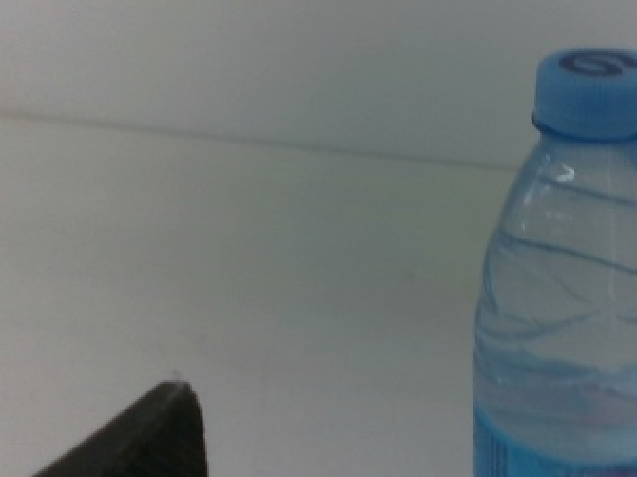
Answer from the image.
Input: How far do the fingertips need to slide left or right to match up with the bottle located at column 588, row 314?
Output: Right by 39 millimeters.
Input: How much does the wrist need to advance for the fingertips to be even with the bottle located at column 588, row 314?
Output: 111 millimeters.
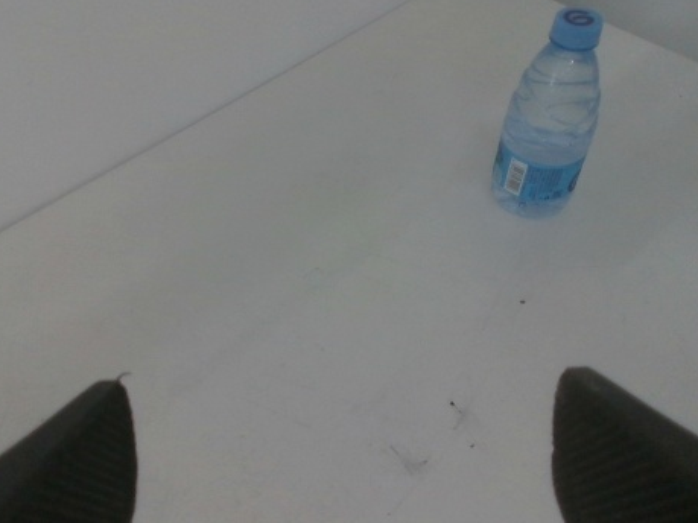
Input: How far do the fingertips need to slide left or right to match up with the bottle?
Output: Right by 159 millimeters.
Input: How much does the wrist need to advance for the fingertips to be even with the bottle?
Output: 390 millimeters.
